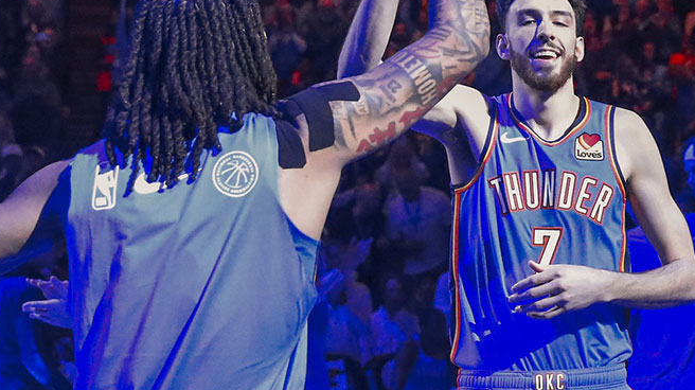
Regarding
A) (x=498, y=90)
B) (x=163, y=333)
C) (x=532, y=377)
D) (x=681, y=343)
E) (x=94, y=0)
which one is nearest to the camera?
(x=163, y=333)

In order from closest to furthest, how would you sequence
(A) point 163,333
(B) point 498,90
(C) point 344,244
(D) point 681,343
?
(A) point 163,333, (D) point 681,343, (C) point 344,244, (B) point 498,90

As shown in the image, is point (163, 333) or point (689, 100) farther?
point (689, 100)

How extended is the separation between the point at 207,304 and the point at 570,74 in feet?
6.53

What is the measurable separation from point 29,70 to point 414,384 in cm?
539

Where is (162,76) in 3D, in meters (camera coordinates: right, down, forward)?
(-0.36, -0.23, 2.48)

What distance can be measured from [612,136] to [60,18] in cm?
974

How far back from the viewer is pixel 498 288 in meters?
3.78

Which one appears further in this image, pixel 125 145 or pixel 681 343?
pixel 681 343

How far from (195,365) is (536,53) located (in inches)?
77.7

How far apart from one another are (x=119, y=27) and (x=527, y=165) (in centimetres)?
948

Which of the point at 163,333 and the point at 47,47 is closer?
the point at 163,333

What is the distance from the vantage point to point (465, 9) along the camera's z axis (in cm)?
265

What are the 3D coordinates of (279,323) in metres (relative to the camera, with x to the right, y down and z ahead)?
(-0.13, 0.25, 2.41)

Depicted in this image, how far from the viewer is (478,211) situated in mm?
3866

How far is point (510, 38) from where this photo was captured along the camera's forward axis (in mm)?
4034

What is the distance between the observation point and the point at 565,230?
12.5ft

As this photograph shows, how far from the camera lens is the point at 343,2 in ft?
41.3

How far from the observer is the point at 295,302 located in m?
2.43

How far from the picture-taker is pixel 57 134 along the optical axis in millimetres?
11339

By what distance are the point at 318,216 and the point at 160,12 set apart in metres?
0.51

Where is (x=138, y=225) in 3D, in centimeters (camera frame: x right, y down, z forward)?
(-39, 6, 239)

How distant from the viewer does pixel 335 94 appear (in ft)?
8.30
